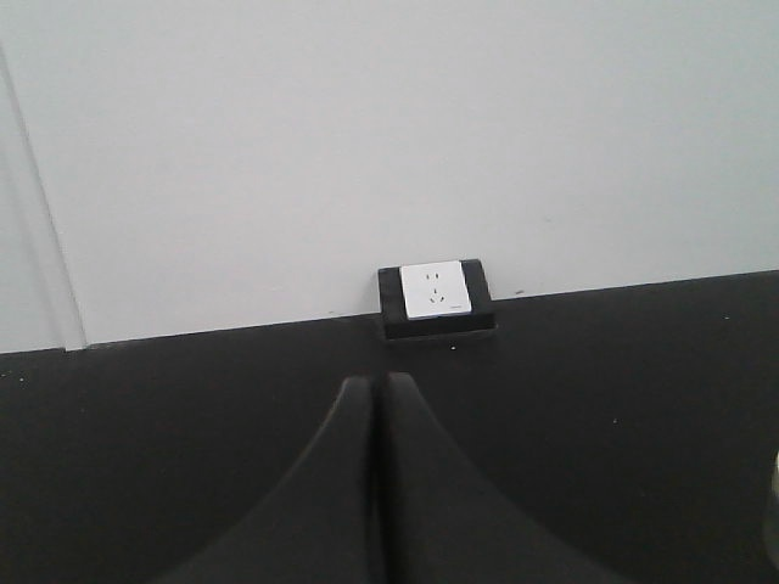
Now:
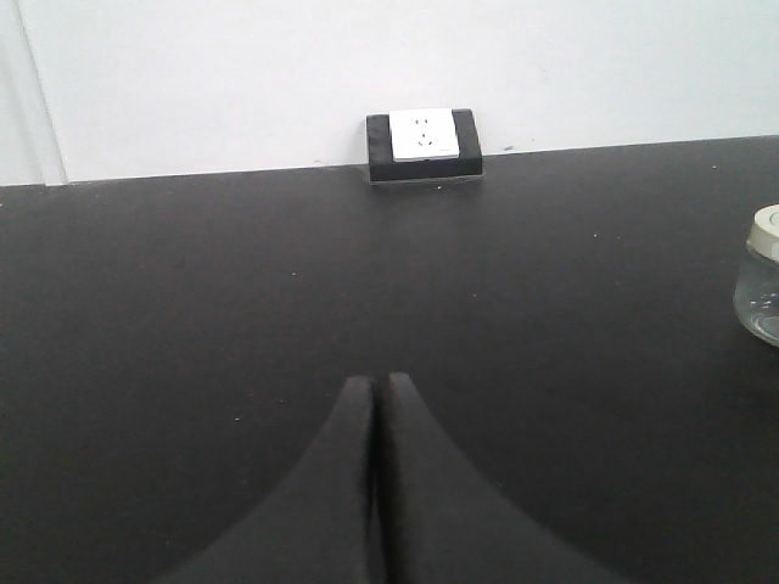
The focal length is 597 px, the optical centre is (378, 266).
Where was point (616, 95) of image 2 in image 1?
[622, 240]
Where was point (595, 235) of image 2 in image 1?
[614, 421]
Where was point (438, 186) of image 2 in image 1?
[452, 346]
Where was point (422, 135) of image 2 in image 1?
[434, 291]
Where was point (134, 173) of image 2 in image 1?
[152, 333]
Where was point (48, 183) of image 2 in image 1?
[68, 347]
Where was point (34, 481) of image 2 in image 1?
out of view
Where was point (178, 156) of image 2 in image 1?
[195, 314]
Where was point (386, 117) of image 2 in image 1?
[397, 270]
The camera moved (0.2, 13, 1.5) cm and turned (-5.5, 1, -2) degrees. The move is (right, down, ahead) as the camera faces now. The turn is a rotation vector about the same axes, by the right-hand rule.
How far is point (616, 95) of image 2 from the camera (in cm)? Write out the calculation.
In image 1: (622, 240)
Lens distortion: small
Without the rotation = (622, 240) rotated by (5.5, -1, 2) degrees = (614, 191)
Disparity in y = 191 - 95 = 96 px
Pixels from centre = 191 - 266 = -75 px
Depth = (focal length × move down - pixels from centre × move ahead) / disparity = (597 × 13 - (-75) × 1.5) / 96 = (7761 - (-112.5)) / 96 = 7873.5 / 96 = 82.0 cm
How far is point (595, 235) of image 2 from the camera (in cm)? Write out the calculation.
In image 1: (614, 421)
Lens distortion: small
Without the rotation = (614, 421) rotated by (5.5, -1, 2) degrees = (593, 368)
Disparity in y = 368 - 235 = 133 px
Pixels from centre = 368 - 266 = 102 px
Depth = (focal length × move down - pixels from centre × move ahead) / disparity = (597 × 13 - 102 × 1.5) / 133 = (7761 - 153) / 133 = 7608 / 133 = 57.2 cm
